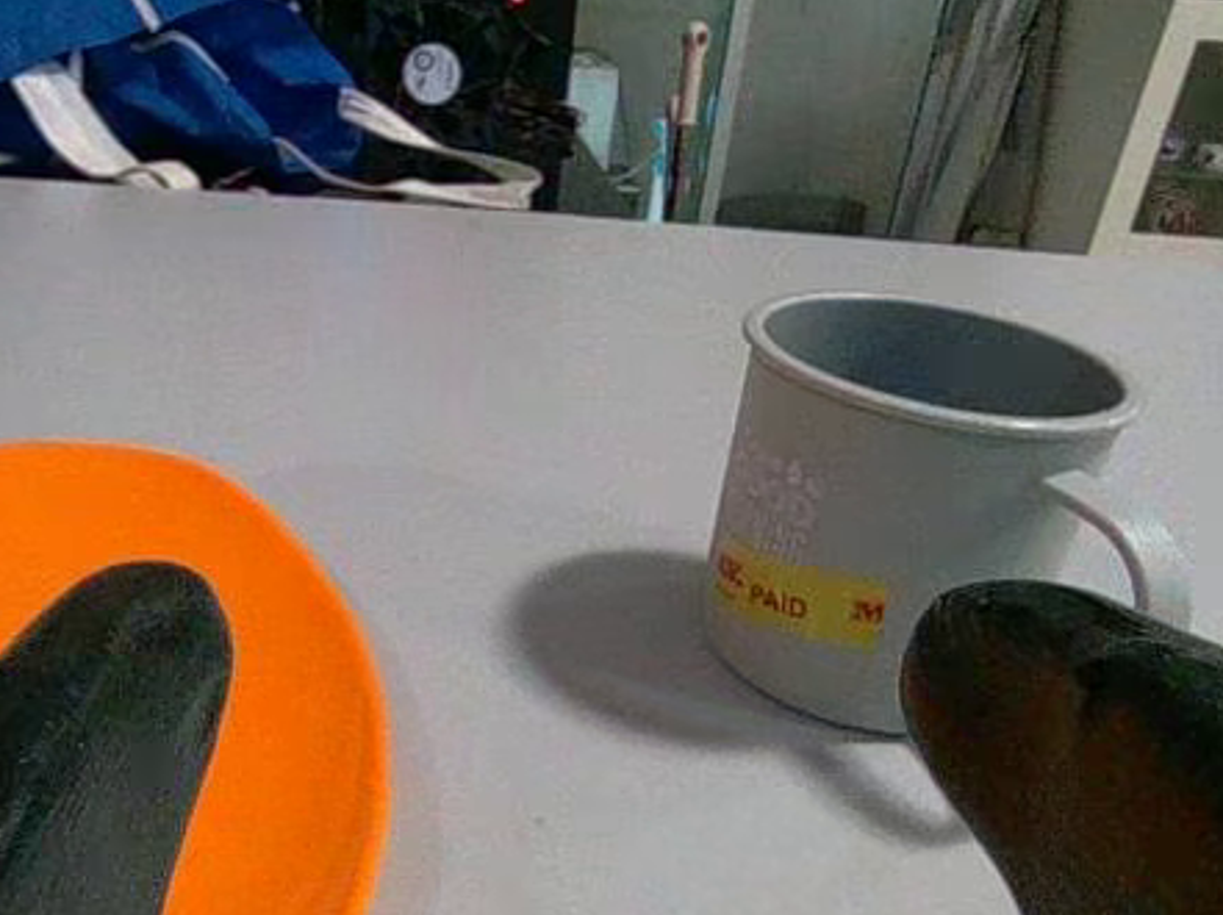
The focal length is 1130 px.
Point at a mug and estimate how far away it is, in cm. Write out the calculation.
Location: (913, 542)
Opposite edges: (721, 490), (1179, 560)
Apparent size = √((1179 − 721)² + (560 − 490)²) = 463 px
Physical size ≈ 9.1 cm
Depth = focal length × physical size / apparent size = 1130 × 9.1 / 463 = 22.2 cm
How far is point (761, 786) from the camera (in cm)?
23.1
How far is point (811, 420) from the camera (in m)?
0.227
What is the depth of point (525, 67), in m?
1.009
